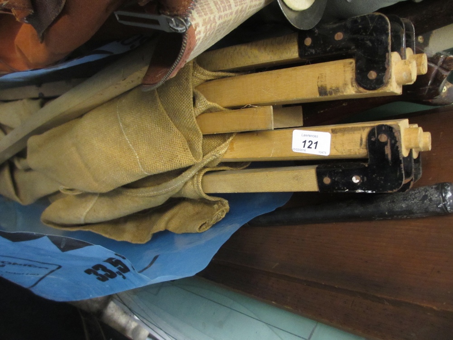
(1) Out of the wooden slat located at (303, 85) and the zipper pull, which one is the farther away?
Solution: the wooden slat
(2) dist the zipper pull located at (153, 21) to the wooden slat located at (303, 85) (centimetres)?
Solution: ~17.9 centimeters
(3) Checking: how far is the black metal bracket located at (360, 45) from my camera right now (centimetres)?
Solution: ~52.3 centimeters
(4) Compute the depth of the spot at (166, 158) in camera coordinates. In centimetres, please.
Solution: ~60.7 centimeters
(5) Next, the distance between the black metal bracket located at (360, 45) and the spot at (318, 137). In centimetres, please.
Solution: ~10.4 centimeters
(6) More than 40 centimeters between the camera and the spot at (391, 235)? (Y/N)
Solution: Y
